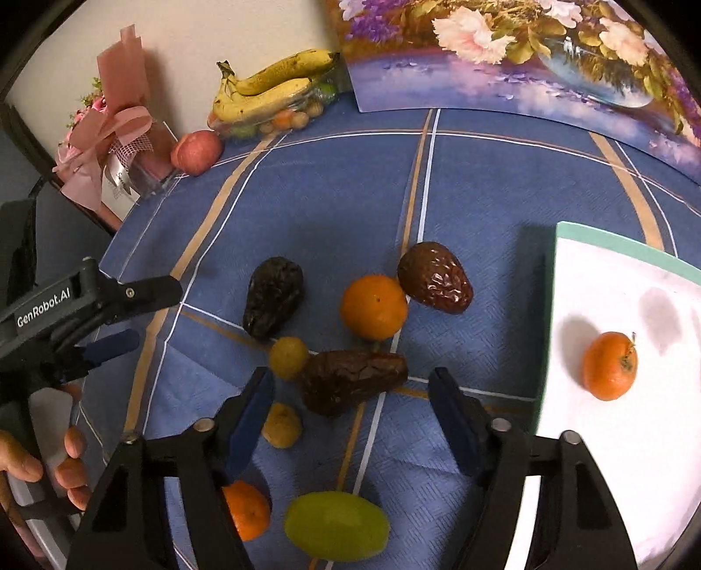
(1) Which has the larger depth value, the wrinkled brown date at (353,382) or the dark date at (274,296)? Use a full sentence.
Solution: Comparing the wrinkled brown date at (353,382) with the dark date at (274,296), the object at greater depth is the dark date.
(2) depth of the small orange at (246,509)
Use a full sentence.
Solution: Along the camera's viewing axis, the small orange at (246,509) is 4.2 inches out.
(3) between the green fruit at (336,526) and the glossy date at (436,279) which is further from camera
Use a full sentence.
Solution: Between the green fruit at (336,526) and the glossy date at (436,279), the object deeper in the scene is the glossy date.
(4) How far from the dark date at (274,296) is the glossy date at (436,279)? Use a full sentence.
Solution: The distance separating the glossy date at (436,279) and the dark date at (274,296) is roughly 3.8 inches.
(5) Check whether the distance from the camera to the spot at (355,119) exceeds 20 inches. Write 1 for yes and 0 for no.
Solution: 0
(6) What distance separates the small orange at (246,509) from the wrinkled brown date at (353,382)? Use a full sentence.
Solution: In the real scene, the small orange at (246,509) and the wrinkled brown date at (353,382) are separated by 3.8 inches, point to point.
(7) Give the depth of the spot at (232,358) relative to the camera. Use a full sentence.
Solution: From the viewpoint of this photo, the spot at (232,358) is 7.0 inches away.
